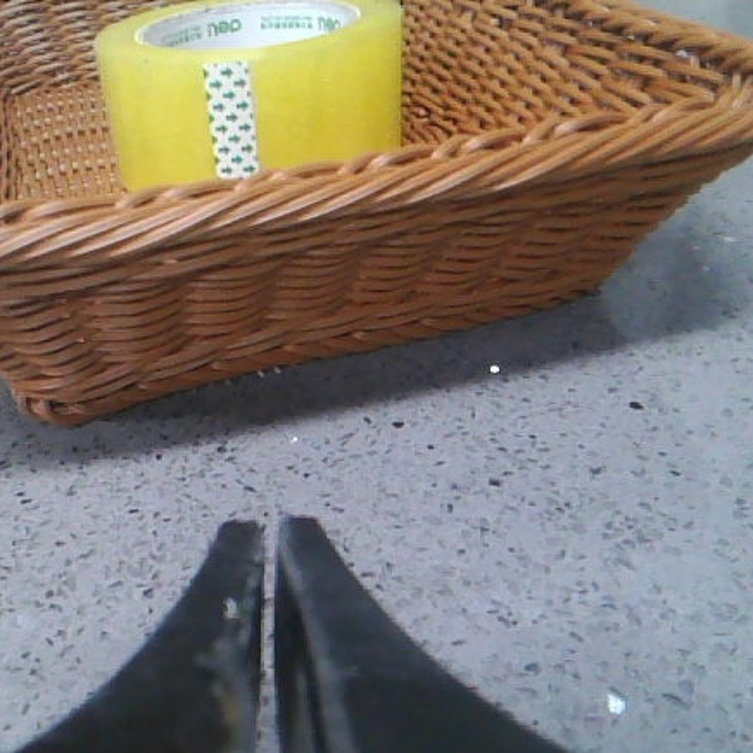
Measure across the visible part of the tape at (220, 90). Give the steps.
Real span ≈ 10.0 cm
Edges: (106, 102), (400, 69)
Span in the image = √((400 − 106)² + (102 − 69)²) = 296 px
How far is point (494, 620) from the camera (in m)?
0.161
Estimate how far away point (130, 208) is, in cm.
16.8
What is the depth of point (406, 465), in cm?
19.9
